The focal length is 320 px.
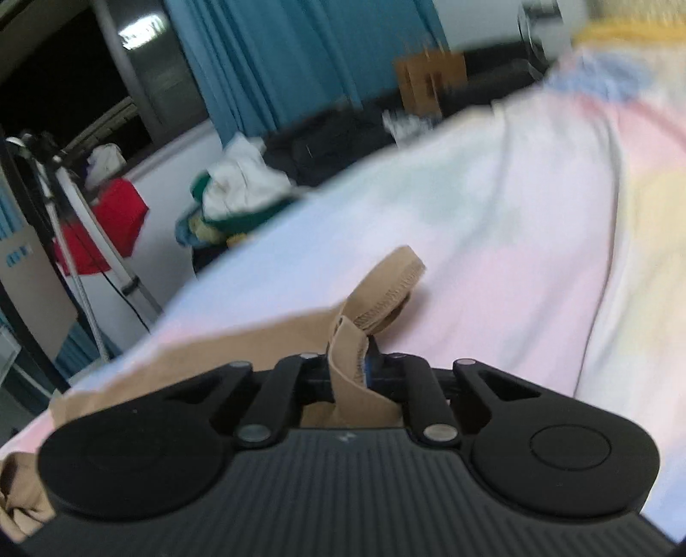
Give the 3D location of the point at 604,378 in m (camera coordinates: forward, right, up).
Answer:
(0.108, 0.123, -0.054)

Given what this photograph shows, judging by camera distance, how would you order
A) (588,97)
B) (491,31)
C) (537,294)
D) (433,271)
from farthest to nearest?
(491,31) → (588,97) → (433,271) → (537,294)

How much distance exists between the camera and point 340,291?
228mm

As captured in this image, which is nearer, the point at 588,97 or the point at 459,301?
the point at 459,301

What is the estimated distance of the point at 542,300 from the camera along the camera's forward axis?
16.1cm

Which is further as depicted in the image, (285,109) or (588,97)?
(285,109)

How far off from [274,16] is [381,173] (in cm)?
124.5

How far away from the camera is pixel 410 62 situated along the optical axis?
43.90 inches

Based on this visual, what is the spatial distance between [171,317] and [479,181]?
1.080 ft

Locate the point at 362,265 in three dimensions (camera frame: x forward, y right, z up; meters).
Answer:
(0.242, 0.011, 0.001)

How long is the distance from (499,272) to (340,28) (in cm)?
145.8

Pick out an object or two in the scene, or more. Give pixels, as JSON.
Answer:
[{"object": "tan T-shirt", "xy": [377, 296]}]

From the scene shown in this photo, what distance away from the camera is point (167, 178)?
1165 millimetres

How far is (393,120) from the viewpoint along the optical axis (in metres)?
1.050

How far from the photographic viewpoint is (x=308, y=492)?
4.4 centimetres

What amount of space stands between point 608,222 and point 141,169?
1.478 m

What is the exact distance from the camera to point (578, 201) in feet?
0.679

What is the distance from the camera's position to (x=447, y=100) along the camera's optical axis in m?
0.775
